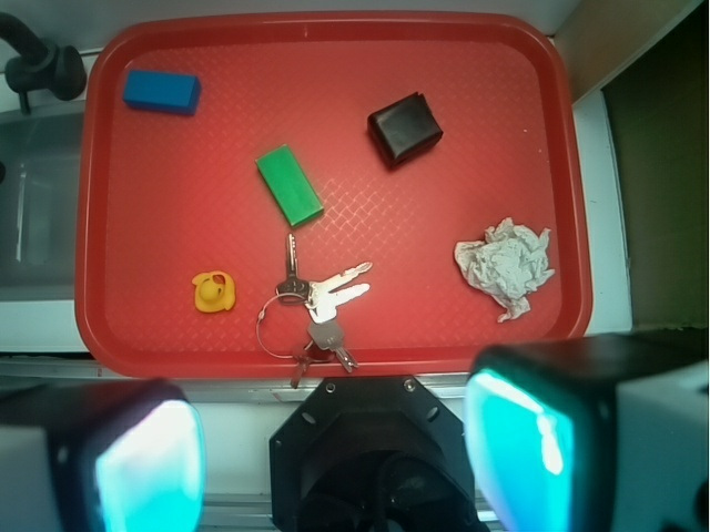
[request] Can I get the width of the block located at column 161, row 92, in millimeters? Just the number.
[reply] 34
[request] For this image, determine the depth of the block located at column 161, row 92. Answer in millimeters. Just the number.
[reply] 299
